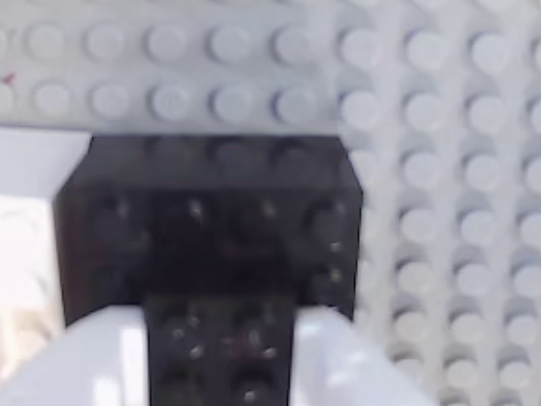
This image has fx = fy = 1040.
Input: Depth reading at point (210, 193) in centimeters? Roughly is fine.
Output: 11 centimeters
Input: Let me know whether point (399, 47) is farther from the camera than 6 centimeters.
Output: Yes
Input: From this vantage point, how far off is point (339, 42) in centimeters? Roughly is fine.
Output: 12 centimeters
Input: What is the direct line distance between point (240, 94) and point (399, 47) in centimeters? Roughly is fine.
Output: 2 centimeters
Input: the depth at point (349, 115) in centimeters? Roughly is fine.
Output: 13 centimeters
